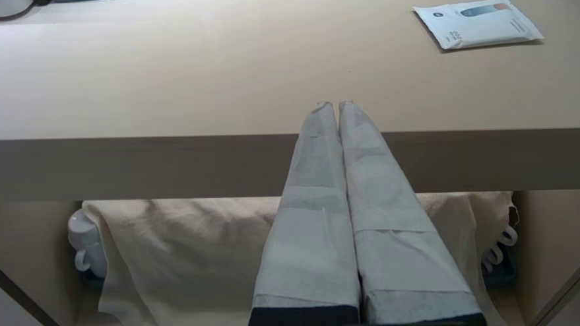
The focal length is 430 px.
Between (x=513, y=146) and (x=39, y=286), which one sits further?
(x=39, y=286)

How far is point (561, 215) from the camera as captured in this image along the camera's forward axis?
25.32 inches

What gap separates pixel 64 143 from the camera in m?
0.408

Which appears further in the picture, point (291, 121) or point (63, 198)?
point (63, 198)

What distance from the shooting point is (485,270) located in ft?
2.626

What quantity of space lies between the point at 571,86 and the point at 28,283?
0.774 metres

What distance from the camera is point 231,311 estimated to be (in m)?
0.795

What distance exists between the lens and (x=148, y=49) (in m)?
0.500

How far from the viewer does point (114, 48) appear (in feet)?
1.650

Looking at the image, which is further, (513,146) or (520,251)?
(520,251)

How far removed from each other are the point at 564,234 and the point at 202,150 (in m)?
0.561

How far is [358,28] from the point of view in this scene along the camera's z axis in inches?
20.28

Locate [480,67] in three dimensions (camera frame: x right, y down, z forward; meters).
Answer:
(0.206, -0.104, 0.455)

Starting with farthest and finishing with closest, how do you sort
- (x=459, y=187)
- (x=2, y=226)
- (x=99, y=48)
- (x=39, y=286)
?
(x=39, y=286) > (x=2, y=226) > (x=99, y=48) > (x=459, y=187)

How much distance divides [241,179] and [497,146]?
0.253 m

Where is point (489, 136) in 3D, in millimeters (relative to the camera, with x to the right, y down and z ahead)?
(187, -25, 398)

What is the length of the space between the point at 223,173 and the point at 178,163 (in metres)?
0.045

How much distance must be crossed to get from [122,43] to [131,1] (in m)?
0.106

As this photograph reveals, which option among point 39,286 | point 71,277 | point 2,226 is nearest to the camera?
point 2,226

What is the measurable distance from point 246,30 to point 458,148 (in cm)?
28.5

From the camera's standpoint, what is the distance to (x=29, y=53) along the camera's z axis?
0.504 meters

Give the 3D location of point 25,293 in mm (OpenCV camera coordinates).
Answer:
(-402, 197, 668)

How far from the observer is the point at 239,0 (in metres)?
0.575
